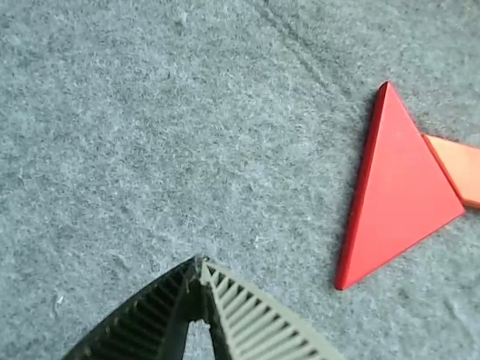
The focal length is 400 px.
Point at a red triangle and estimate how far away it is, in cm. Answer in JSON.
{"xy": [405, 198], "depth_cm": 17.2}
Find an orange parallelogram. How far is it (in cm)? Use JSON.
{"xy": [474, 170], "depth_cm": 17.7}
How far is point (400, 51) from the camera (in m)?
0.189
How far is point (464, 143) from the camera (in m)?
0.187
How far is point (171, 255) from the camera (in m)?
0.167
